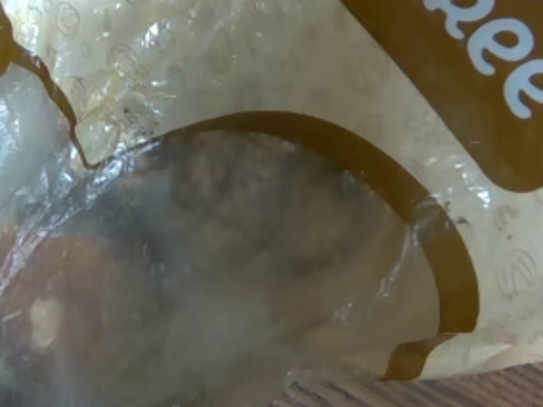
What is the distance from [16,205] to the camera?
0.432ft

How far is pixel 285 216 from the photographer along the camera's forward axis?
0.383ft

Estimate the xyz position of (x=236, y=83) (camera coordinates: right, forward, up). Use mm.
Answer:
(-6, 107, 21)

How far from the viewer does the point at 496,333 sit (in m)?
0.111

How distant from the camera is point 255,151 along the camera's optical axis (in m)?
0.113

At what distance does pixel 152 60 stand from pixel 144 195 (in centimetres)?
2.7

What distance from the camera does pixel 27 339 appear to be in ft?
0.430

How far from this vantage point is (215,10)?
0.103 m

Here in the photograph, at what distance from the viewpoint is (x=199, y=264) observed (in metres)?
0.124

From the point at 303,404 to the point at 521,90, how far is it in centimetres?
8.7

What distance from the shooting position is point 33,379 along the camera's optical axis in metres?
0.130

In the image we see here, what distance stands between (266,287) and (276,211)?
1.7 cm

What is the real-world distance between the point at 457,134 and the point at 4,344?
4.05 inches

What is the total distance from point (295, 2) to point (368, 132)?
0.024m

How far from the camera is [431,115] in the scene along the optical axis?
101 millimetres

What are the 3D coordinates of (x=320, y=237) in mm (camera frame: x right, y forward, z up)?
(9, 116, -7)

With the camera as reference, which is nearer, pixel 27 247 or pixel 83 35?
pixel 83 35

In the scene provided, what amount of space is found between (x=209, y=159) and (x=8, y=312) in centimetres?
5.9

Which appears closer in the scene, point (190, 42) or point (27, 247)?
point (190, 42)

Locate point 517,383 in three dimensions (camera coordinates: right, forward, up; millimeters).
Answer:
(56, 144, -41)
